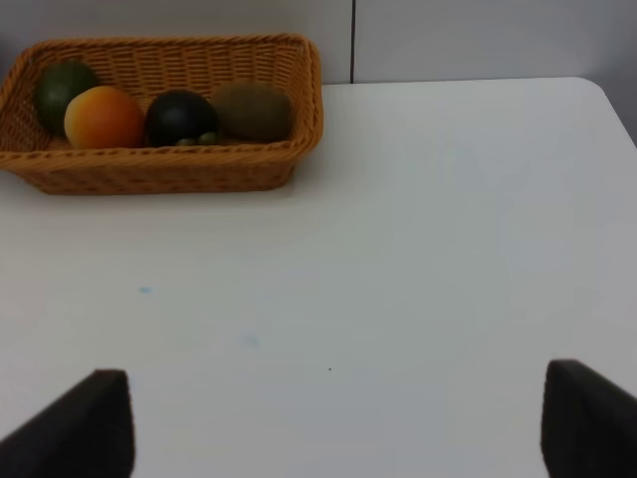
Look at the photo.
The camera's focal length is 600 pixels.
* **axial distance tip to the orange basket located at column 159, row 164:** 0.376 m.
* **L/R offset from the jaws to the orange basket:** Left by 0.131 m.
